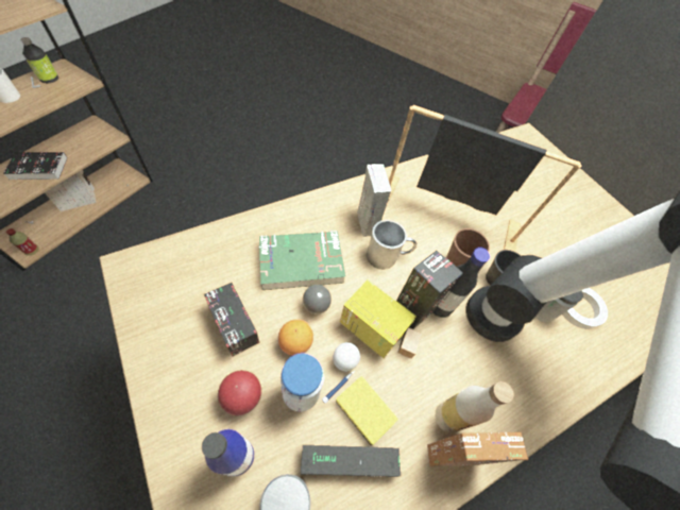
**Question:** What distance separates the jar at 302,381 from the camera?
**Answer:** About 60.0cm.

**Question:** What distance separates the bottle at 227,453 from the camera?
**Answer:** About 49.4cm.

**Question:** What distance separates the cup at 466,245 from the camera?
**Answer:** About 90.3cm.

**Question:** What distance separates the ball at 317,299 from the camera?
**Answer:** About 77.5cm.

